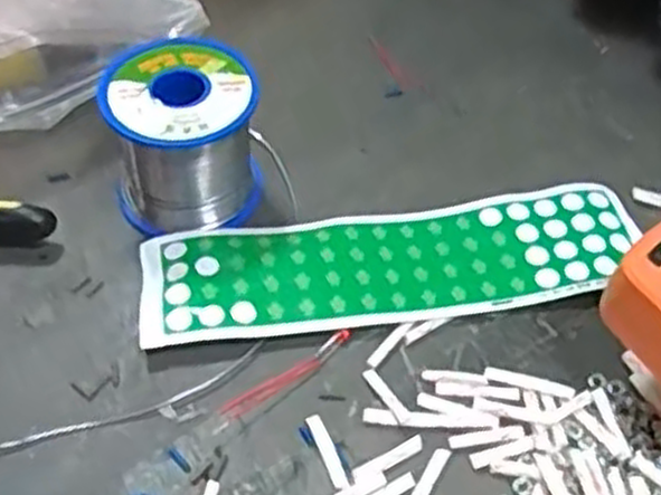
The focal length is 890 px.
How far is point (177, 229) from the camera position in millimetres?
395

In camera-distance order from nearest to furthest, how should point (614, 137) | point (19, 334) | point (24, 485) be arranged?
point (24, 485), point (19, 334), point (614, 137)

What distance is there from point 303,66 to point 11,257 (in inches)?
7.43

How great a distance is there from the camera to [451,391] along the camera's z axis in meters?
0.349

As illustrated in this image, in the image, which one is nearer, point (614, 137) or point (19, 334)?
point (19, 334)

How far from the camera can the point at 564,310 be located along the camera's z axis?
37.5 cm

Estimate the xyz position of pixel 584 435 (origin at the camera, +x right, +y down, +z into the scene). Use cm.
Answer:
(9.4, 7.0, 33.4)

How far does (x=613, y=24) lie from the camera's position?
511 millimetres

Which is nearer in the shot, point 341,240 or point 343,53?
point 341,240

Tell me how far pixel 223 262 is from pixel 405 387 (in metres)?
0.095

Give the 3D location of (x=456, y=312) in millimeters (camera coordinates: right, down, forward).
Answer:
(53, 27, 375)

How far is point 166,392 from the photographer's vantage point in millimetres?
349

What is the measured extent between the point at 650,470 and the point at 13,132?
0.318 m

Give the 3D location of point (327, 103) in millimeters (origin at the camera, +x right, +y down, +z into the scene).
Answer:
(-2, -75, 460)

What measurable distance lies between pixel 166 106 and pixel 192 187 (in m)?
0.036

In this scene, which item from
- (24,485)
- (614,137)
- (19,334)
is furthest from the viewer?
(614,137)

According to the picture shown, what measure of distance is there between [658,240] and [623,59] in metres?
0.214

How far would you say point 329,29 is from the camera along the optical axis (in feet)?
1.647

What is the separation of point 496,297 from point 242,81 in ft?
0.468

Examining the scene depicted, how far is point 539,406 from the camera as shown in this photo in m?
0.343

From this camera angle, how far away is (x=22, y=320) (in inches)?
14.39

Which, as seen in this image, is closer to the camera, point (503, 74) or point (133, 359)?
point (133, 359)

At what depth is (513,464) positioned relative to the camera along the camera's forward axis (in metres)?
0.331
